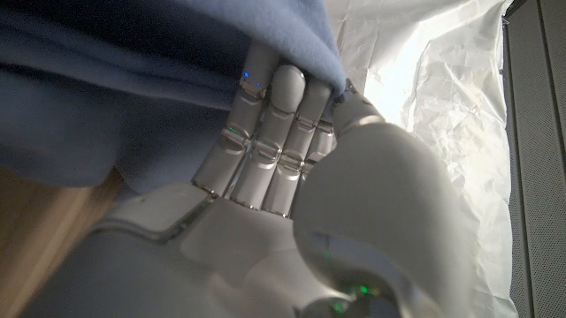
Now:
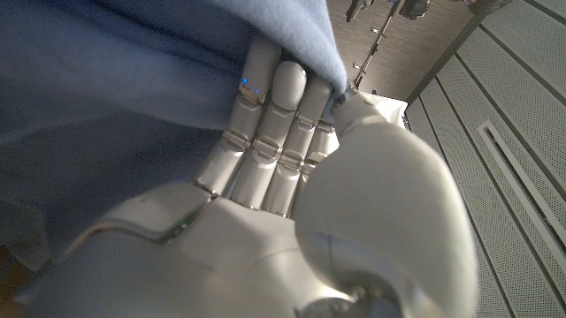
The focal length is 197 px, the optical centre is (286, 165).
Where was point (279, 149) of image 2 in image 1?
moved
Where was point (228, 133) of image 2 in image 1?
moved
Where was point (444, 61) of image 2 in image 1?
out of view
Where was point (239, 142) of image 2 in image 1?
moved
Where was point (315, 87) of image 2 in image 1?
moved
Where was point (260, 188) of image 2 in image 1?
moved
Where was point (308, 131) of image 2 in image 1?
moved
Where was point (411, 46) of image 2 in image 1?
out of view
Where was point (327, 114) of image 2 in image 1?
moved
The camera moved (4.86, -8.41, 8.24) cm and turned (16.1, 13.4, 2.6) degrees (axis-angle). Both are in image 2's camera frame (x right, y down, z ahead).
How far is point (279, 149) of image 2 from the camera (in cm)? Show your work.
Match in image 1: it moved, so can't triangulate
Depth ≈ 10.7 cm
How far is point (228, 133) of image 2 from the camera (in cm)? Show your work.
Match in image 1: it moved, so can't triangulate
Depth ≈ 10.2 cm
